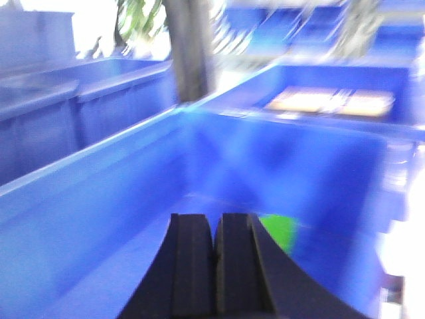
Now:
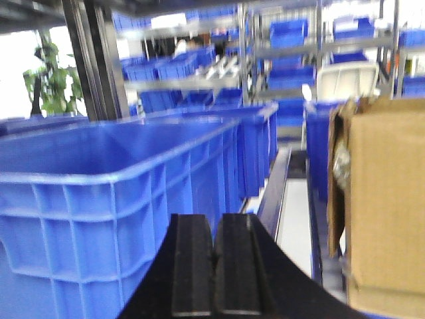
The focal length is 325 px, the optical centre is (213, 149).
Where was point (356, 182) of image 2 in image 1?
out of view
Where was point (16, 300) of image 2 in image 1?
out of view
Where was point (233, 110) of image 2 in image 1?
[354, 74]
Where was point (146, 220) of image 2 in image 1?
out of view
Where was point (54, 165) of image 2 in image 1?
[131, 176]
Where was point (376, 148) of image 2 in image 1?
out of view
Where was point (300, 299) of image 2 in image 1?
on the gripper
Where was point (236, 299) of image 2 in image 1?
on the gripper
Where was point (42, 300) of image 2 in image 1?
out of view
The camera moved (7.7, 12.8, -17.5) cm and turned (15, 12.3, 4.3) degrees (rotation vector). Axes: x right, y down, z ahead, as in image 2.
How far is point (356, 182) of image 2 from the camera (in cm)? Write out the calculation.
Match in image 1: out of view, so can't triangulate
Estimated depth ~ 29.2 cm
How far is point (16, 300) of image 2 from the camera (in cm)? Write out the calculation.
Match in image 1: out of view, so can't triangulate
Estimated depth ~ 27.5 cm
